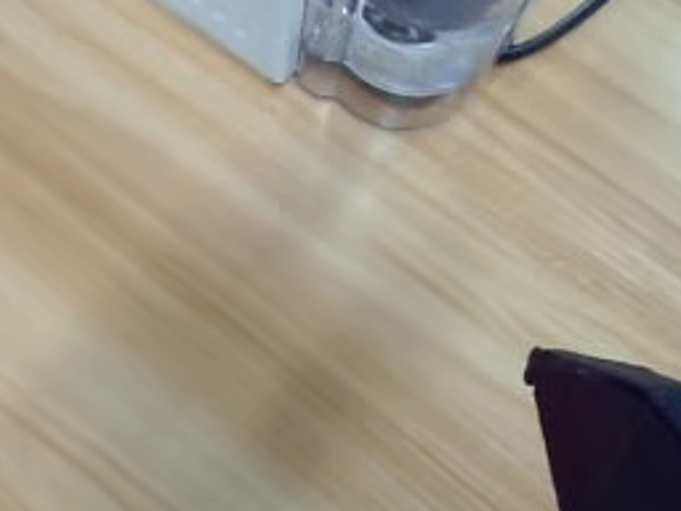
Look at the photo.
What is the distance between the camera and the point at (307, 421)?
312 mm.
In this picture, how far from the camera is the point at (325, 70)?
349 mm.
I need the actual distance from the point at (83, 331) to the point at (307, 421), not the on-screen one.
99 mm.
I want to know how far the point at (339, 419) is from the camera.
315 mm.
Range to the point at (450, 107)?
359 mm.
